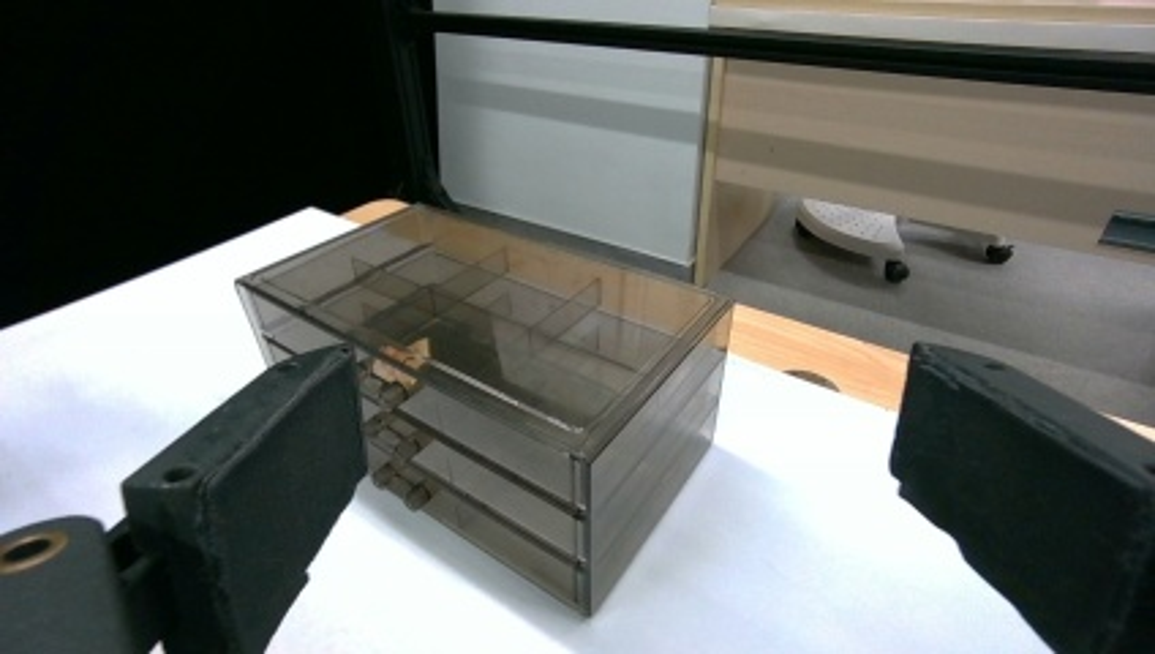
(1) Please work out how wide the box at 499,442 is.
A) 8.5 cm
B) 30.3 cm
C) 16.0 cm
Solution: C
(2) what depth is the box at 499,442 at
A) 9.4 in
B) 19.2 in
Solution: A
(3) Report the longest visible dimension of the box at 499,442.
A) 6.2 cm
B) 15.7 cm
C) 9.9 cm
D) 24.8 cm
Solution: D
